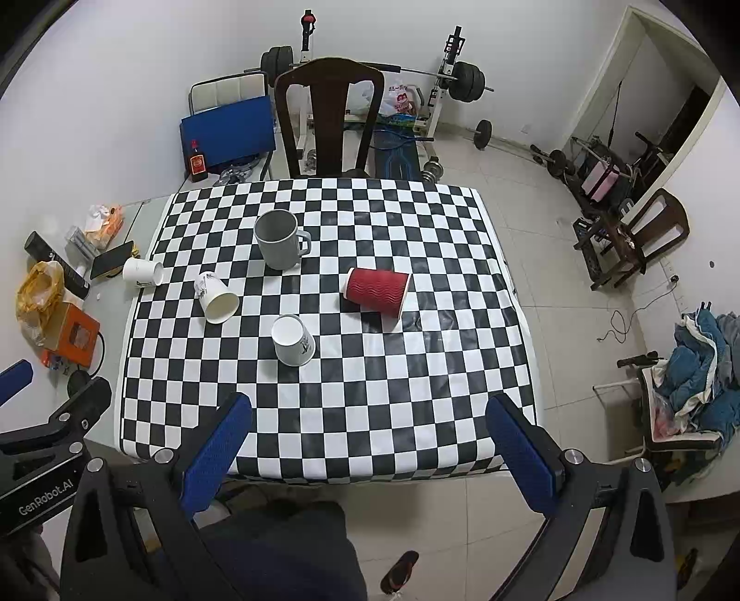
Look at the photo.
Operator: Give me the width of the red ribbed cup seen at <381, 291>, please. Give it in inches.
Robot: about 3.1 inches
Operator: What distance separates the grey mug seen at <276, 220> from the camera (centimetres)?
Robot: about 60.6 centimetres
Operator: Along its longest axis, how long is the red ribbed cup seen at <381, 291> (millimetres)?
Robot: about 120 millimetres
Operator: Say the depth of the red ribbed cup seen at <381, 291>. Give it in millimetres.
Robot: about 559 millimetres
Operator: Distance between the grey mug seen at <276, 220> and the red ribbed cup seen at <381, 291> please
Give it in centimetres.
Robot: about 29.3 centimetres
